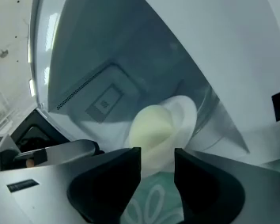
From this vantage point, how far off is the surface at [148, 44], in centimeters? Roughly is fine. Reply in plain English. The estimated depth of the surface at [148, 44] from the camera is 30 cm.
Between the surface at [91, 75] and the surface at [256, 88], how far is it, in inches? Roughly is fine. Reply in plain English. A straight line from the surface at [256, 88] to the surface at [91, 75] would be 14 in long.
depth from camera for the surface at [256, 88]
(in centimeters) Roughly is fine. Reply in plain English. Looking through the camera, the surface at [256, 88] is about 4 cm away.
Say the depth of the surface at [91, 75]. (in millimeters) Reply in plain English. The surface at [91, 75] lies at roughly 318 mm from the camera.
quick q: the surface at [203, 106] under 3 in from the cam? no
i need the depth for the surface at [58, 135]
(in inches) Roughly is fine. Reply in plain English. The distance between the lens and the surface at [58, 135] is 10 in.
